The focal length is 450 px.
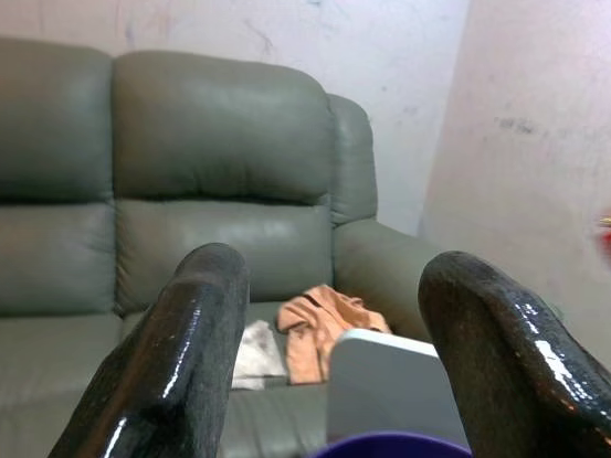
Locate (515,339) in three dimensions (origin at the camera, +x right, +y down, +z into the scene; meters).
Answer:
(0.031, 0.016, 0.066)

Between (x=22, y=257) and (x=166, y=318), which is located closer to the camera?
(x=166, y=318)

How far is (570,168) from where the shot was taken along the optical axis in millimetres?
1095

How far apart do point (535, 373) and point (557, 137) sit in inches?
49.30

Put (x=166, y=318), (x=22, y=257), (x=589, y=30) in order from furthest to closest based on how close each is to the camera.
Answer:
(x=589, y=30)
(x=22, y=257)
(x=166, y=318)

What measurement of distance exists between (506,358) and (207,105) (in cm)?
97.7

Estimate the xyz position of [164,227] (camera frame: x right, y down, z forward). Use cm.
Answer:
(-30.2, -0.2, 95.5)

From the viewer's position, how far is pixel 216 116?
0.971 meters

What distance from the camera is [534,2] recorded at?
3.939ft

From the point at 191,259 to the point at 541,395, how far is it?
0.212ft

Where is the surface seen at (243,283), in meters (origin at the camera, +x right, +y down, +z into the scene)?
(-0.013, 0.012, 0.097)

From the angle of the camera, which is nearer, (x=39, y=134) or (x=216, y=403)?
(x=216, y=403)

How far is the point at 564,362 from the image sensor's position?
61mm

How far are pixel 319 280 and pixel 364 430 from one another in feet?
1.680

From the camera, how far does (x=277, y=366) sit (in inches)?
32.56

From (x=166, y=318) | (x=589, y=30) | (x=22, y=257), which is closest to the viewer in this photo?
(x=166, y=318)

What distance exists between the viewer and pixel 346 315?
0.942 meters

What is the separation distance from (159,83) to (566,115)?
97.2 centimetres

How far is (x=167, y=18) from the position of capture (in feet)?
3.703

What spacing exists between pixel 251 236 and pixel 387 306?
336 mm

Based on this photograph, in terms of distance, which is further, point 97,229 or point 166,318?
point 97,229

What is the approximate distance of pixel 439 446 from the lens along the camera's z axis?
1.506 ft

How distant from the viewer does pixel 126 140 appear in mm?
931
